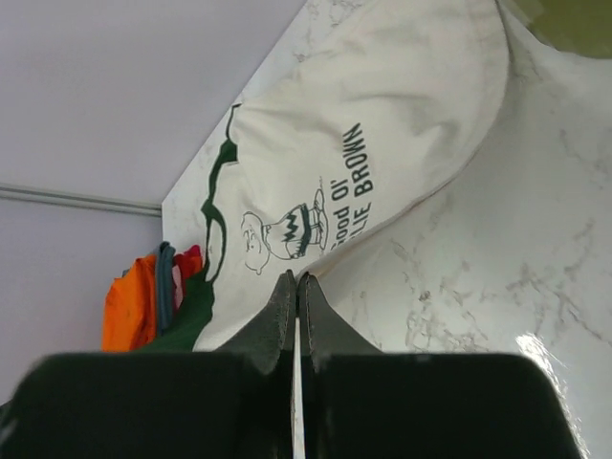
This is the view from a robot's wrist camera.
point (389, 148) z distance from camera:
15.8 in
point (228, 142) z distance from camera:
28.0 in
point (449, 182) z distance from camera:
13.4 in
point (46, 266) z distance from camera:
34.2 in
point (67, 115) z distance from camera:
27.4 in
point (171, 198) z distance from camera:
38.7 in
depth to point (574, 347):
10.0 in
